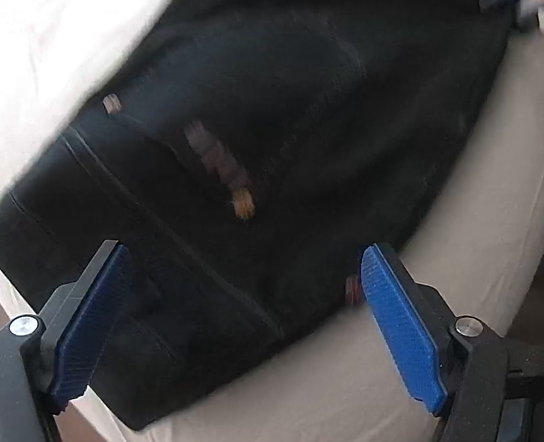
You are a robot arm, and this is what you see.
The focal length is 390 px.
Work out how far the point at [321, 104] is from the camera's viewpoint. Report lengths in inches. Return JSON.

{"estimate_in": 7.6}

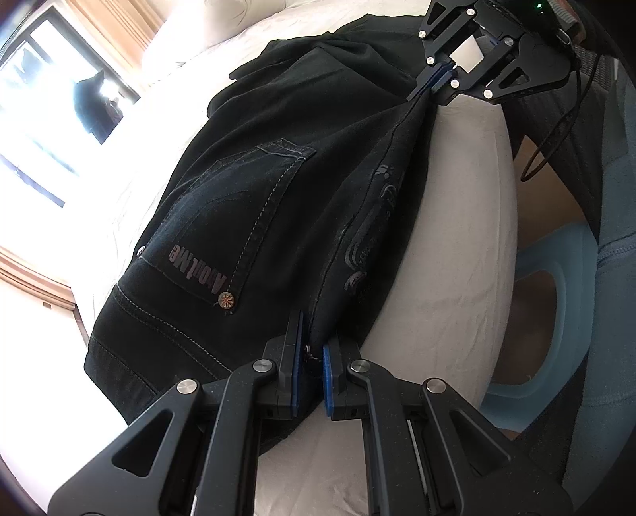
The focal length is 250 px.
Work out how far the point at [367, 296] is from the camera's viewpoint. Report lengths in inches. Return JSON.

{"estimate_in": 4.4}

